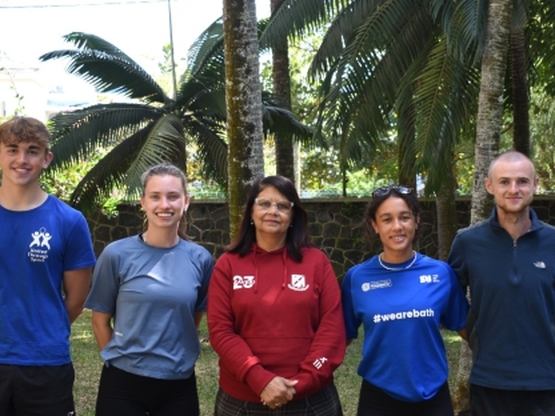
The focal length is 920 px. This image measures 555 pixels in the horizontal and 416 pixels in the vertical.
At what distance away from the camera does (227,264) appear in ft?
12.4

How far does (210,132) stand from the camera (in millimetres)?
15372

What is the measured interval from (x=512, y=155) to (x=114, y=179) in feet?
38.7

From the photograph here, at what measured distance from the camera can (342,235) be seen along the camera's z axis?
17.3m

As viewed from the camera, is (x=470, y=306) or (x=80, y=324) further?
(x=80, y=324)

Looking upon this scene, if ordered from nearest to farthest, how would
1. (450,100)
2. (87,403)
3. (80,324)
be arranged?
1. (87,403)
2. (450,100)
3. (80,324)

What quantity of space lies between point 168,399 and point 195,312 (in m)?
0.40

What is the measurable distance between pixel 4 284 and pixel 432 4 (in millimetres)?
6932

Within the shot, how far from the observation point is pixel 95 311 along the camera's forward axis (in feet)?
12.9

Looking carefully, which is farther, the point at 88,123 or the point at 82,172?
the point at 82,172

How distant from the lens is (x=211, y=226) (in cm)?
1787

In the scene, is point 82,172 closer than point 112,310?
No

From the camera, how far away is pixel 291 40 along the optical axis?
12.1m

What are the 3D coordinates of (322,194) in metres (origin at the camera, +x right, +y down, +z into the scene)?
(0.92, -0.29, 18.88)

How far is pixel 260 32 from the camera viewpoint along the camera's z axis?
41.8ft

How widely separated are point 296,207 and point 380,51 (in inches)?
304

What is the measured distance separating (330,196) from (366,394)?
1399 centimetres

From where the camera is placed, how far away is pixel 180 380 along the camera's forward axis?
3.88m

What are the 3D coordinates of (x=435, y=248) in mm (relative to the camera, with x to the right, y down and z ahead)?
(2912, 749, 16876)

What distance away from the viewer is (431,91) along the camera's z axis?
392 inches

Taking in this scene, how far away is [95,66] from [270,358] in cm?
1174

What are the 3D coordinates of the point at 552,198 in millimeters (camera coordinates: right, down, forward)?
(4947, -181, 16399)

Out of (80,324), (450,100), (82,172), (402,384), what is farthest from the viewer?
(82,172)
